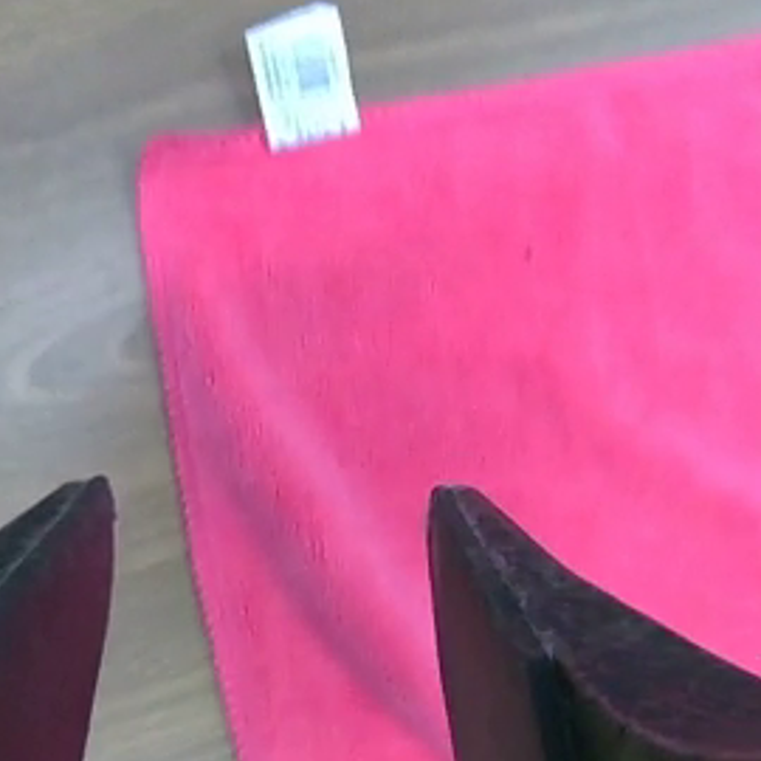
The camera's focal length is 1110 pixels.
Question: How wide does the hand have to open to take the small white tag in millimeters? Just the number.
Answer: 25

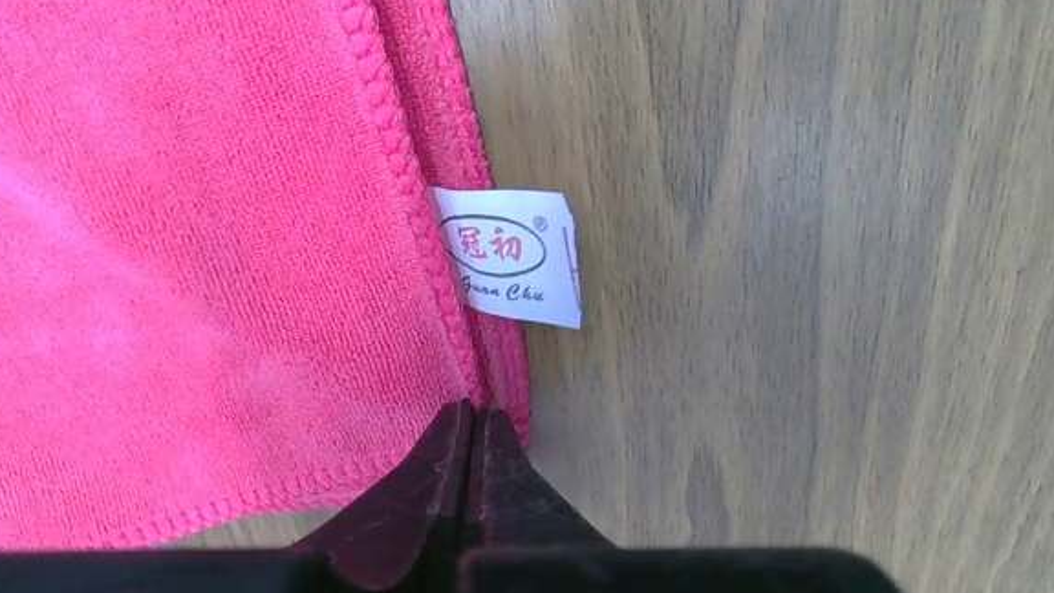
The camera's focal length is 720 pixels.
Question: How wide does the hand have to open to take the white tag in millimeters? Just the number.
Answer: 23

